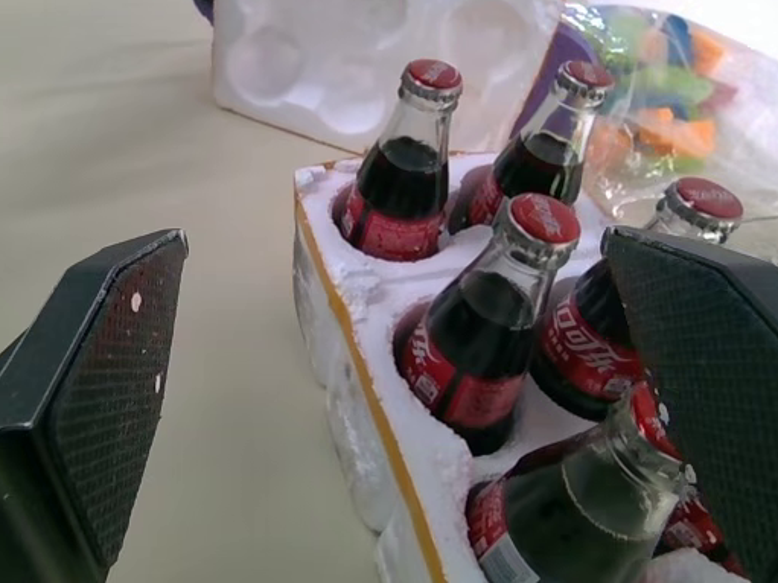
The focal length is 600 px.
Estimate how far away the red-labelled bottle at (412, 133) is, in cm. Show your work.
Actual size ≈ 9.9 cm
Endpoints: (381, 258), (431, 60)
Size in the image = √((431 − 381)² + (258 − 60)²) = 204 px
Distance = focal length × actual size / size in the image = 600 × 9.9 / 204 = 29.1 cm
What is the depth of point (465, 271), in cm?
23.5
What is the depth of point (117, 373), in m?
0.07
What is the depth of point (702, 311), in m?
0.07
